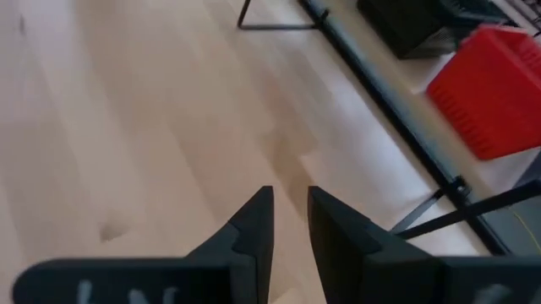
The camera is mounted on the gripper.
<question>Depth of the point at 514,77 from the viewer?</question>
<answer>~9.1 inches</answer>
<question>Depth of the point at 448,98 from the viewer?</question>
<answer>~11.0 inches</answer>
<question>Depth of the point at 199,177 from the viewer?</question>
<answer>~11.5 inches</answer>
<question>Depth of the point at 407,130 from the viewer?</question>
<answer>~20.3 inches</answer>
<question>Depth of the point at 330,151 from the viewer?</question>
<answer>~15.7 inches</answer>
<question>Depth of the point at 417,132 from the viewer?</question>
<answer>~20.4 inches</answer>
